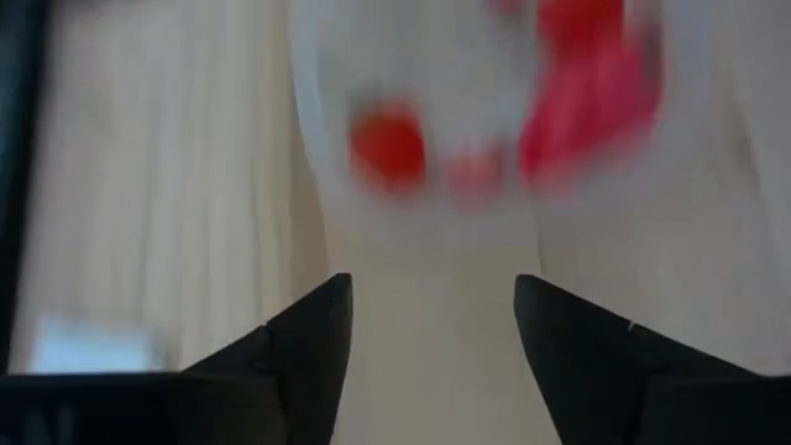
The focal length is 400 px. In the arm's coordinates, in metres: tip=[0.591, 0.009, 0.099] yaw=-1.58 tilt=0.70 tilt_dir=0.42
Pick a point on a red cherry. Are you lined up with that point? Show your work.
Red cherry: at (388, 152)
Going straight down, the gripper lands at: (483, 315)
Error right in the image ≈ -0.048 m
Error up in the image ≈ 0.091 m
Image right, in the arm's axes = (cos(yaw), sin(yaw)) = (cos(-1.58), sin(-1.58)) = (-0.009, -1.000)
Image up, in the arm's axes = (-sin(yaw), cos(yaw)) = (1.000, -0.009)
Move = error right × image right + error up × image up = -0.048 × (-0.009, -1.000) + 0.091 × (1.000, -0.009) = (0.091, 0.047) m
Target = tip + move = (0.591, 0.009) + (0.091, 0.047) = (0.682, 0.056) m
Distance to move = √(0.091² + 0.047²) = 0.102 m
Lined up (within 0.02 m)? 0.102 ≥ 0.02, so no
